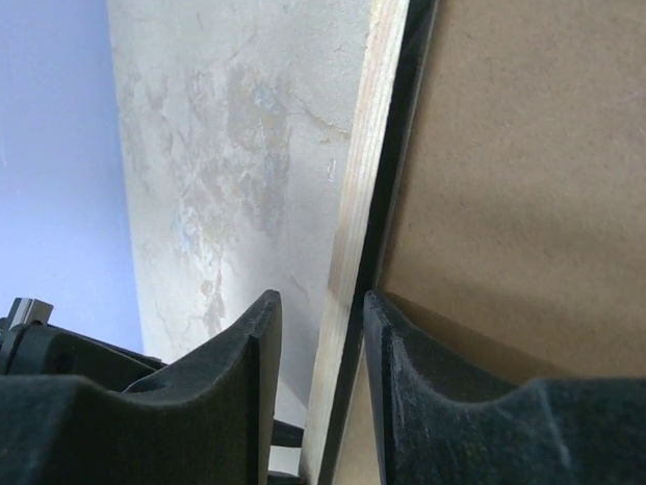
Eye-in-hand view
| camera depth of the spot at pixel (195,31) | 11.0 inches |
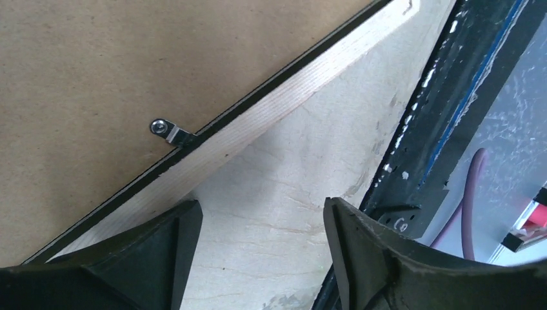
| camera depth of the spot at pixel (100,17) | 3.5 inches |
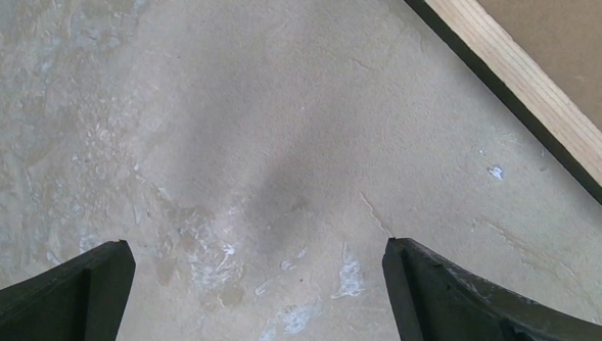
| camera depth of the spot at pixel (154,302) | 9.0 inches |
